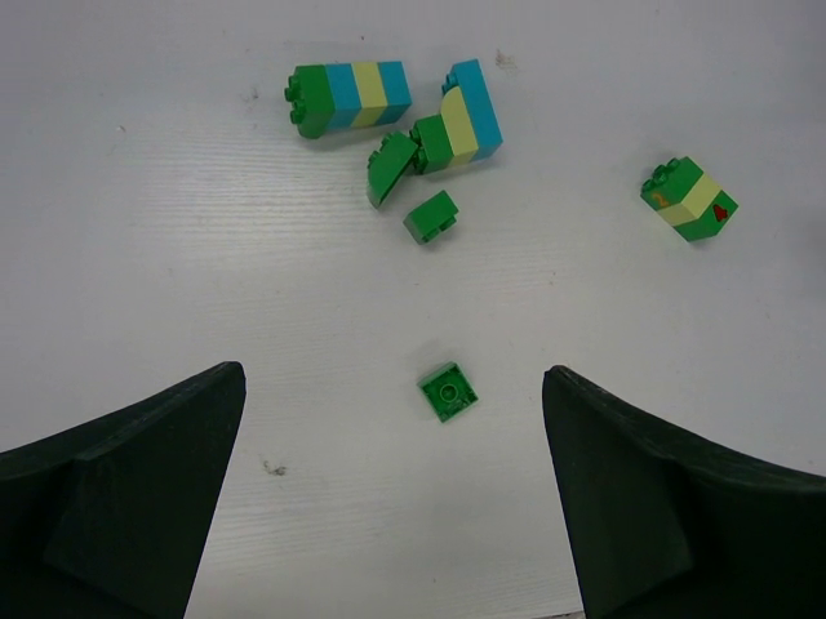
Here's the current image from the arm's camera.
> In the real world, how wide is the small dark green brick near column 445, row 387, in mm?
31 mm
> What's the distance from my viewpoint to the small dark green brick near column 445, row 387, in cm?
37.0 cm
